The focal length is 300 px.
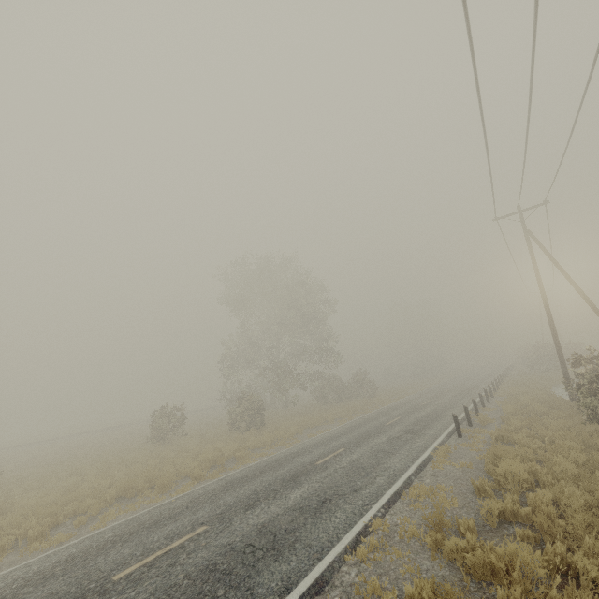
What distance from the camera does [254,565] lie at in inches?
234

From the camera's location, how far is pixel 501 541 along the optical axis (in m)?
5.94

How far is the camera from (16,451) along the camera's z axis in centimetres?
3262

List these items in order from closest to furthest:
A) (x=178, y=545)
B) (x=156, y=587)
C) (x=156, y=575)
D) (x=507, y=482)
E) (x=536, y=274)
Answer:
(x=156, y=587) < (x=156, y=575) < (x=178, y=545) < (x=507, y=482) < (x=536, y=274)

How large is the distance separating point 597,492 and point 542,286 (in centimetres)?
1493

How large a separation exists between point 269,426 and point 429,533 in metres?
19.5

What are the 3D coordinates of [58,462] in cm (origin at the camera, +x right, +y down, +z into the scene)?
(-1677, 1137, 2084)

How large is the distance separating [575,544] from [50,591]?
10.2 metres

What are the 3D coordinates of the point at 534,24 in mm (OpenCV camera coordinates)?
(5486, -6402, 6980)

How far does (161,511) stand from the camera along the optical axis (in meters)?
9.53

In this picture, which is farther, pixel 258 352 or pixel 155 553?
pixel 258 352

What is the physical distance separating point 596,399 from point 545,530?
9370mm

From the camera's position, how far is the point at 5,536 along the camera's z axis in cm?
962

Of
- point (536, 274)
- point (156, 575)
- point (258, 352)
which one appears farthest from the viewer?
point (258, 352)

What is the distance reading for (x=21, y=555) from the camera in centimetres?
831

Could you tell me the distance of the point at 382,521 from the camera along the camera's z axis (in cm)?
712

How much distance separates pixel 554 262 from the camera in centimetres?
1783

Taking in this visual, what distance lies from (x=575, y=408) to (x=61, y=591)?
1966 cm

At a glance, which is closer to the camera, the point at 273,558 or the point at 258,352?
the point at 273,558

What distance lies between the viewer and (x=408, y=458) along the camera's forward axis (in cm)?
1128

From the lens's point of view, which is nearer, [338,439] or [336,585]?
[336,585]

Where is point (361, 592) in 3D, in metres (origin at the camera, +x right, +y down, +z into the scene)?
(1.05, 4.96, 5.07)
